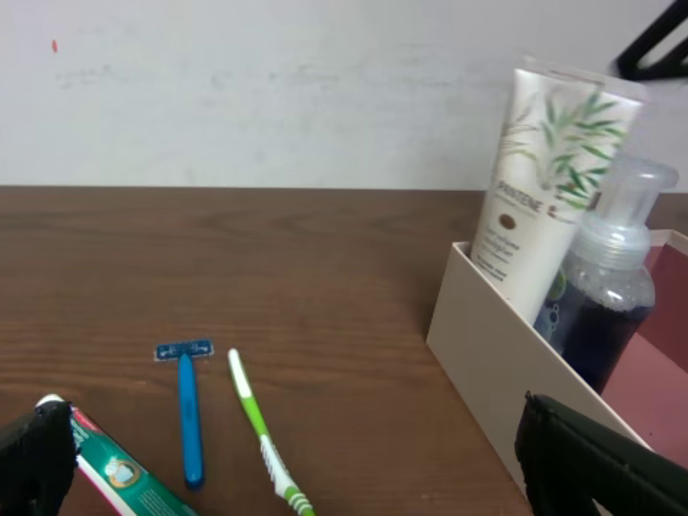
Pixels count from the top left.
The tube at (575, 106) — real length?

Maybe 4.9 inches.

